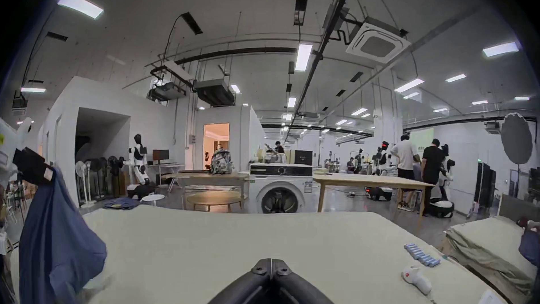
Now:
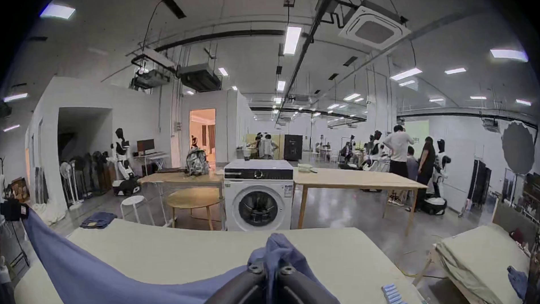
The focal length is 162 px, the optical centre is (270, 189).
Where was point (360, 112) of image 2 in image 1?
[367, 128]
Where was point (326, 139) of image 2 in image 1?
[335, 155]
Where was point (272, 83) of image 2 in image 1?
[282, 100]
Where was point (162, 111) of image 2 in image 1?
[178, 124]
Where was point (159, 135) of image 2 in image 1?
[174, 146]
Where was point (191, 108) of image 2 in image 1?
[205, 123]
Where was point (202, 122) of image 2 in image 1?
[215, 137]
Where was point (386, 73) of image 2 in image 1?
[391, 86]
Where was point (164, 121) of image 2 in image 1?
[180, 133]
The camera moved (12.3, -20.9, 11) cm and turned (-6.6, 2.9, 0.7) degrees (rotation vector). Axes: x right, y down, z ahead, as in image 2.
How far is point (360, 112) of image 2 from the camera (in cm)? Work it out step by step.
Same point in image 1: (367, 128)
Lens distortion: too large to triangulate
Estimated depth ~ 706.7 cm
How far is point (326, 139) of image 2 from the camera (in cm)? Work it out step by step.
Same point in image 1: (335, 155)
Lens distortion: small
Without the rotation = (335, 155) rotated by (6.6, -2.9, -0.7) degrees = (327, 135)
Parallax in y = 135 - 139 = -4 px, too small to triangulate
Estimated depth ~ 740.5 cm
